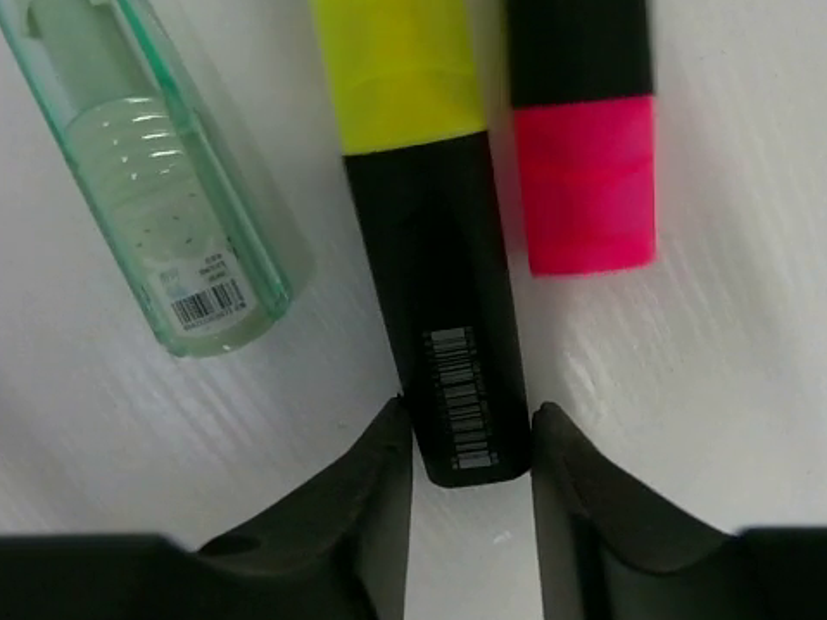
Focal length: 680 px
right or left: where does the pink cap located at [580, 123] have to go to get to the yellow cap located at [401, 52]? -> left
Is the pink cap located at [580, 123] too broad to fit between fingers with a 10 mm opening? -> yes
